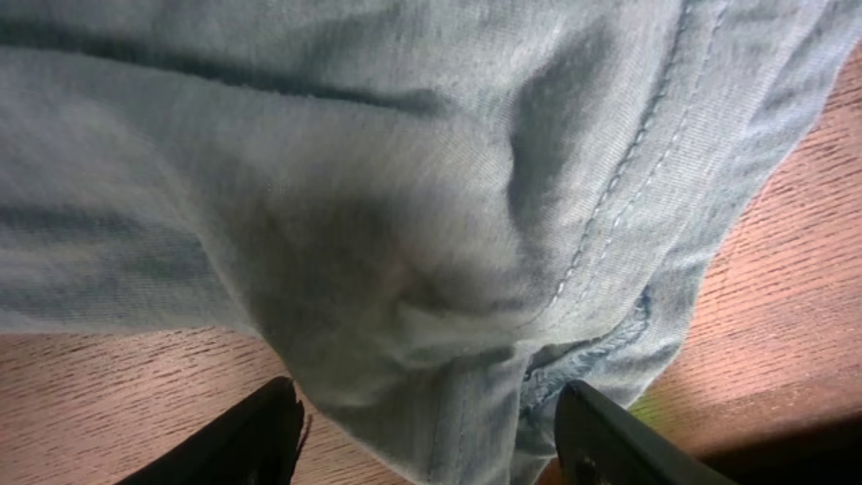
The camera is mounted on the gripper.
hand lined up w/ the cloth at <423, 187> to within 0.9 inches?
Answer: no
